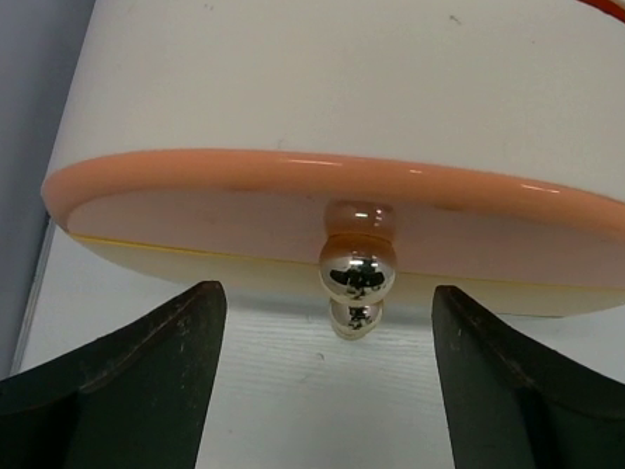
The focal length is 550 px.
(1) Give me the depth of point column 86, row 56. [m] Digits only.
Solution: 0.17
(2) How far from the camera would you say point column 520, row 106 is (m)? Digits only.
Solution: 0.12
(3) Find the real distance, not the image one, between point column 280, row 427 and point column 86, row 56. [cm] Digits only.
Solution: 26
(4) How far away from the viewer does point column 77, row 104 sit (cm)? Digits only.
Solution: 16
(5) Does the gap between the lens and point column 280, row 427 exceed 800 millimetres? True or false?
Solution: false
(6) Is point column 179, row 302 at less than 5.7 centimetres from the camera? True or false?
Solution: false
